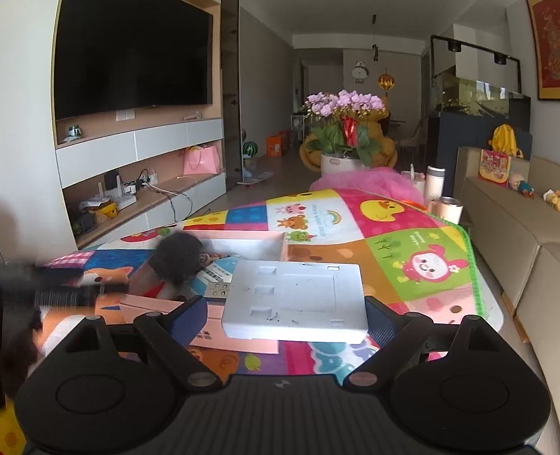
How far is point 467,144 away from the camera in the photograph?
179.4cm

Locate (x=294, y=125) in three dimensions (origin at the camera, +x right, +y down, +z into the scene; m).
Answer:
(0.304, -2.226, 5.673)

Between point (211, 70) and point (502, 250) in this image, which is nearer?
point (502, 250)

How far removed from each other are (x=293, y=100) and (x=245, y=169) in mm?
3232

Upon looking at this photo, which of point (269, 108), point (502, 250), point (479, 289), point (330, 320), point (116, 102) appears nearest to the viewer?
point (330, 320)

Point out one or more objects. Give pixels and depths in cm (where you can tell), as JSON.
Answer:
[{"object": "bottle", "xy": [434, 185], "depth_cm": 84.5}, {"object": "beige sofa", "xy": [527, 236]}, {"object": "low table", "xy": [494, 317]}, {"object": "pink box", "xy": [238, 243], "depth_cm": 43.5}, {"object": "flat white rectangular lid", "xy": [296, 298], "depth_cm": 12.3}]

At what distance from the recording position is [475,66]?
2352 mm

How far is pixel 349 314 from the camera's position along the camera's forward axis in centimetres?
11.5

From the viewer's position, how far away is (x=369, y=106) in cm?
118.6

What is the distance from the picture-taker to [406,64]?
14.279 feet

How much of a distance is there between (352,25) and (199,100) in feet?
12.404

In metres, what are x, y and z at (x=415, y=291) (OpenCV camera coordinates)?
(0.230, 0.109, 0.417)

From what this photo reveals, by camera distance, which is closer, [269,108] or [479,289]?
[479,289]

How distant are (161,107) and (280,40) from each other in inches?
143.94

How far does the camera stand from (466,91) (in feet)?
6.287

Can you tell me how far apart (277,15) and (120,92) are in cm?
375.7

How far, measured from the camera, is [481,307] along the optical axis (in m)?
0.344

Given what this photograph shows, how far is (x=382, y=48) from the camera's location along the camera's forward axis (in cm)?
434.7
